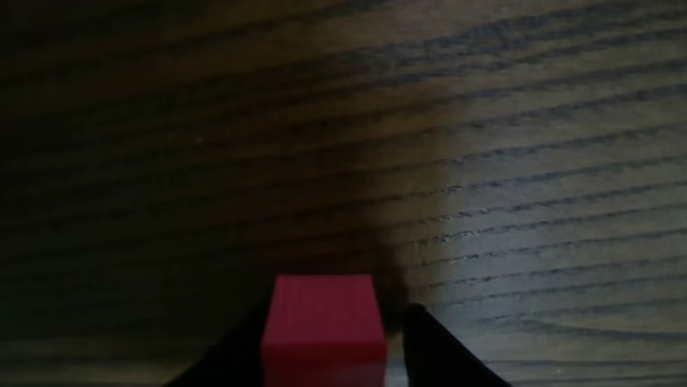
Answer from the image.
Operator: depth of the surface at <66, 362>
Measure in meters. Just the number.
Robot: 0.102
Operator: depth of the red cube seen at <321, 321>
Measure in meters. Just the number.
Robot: 0.079
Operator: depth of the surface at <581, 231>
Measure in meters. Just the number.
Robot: 0.098
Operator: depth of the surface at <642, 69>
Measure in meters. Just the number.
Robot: 0.086
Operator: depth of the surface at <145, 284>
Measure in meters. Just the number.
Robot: 0.096
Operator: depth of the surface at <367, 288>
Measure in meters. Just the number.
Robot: 0.092
